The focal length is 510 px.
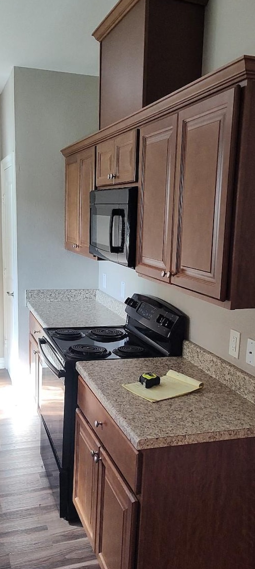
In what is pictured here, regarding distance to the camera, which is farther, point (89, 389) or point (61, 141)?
point (61, 141)

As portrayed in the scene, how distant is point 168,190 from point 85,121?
7.38 ft

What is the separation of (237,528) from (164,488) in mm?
360

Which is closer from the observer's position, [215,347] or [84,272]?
[215,347]

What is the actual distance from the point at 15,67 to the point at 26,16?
1018 mm

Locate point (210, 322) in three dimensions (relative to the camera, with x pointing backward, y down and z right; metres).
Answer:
(-2.29, 0.17, 0.38)

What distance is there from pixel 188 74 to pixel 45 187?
1892 mm

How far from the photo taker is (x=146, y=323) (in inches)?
109

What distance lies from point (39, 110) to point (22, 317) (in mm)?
1627

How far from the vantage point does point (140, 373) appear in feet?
7.27

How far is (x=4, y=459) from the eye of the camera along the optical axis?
3.25m

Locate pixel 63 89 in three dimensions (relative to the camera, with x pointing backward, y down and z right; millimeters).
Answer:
(-4021, -1507, -495)

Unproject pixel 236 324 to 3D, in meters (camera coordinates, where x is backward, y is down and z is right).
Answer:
(-2.08, 0.16, 0.45)

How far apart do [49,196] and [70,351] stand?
1.93m

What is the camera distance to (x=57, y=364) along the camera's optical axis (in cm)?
254

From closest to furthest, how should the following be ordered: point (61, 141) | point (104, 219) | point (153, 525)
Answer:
1. point (153, 525)
2. point (104, 219)
3. point (61, 141)

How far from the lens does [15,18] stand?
294 centimetres

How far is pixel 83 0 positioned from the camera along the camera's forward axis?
269 centimetres

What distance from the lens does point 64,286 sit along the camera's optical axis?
4.23 metres

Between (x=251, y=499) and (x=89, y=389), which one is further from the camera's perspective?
(x=89, y=389)

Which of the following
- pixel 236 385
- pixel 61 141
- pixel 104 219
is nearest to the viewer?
pixel 236 385

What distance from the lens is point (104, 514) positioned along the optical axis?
6.54ft

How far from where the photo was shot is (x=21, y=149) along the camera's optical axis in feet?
13.1
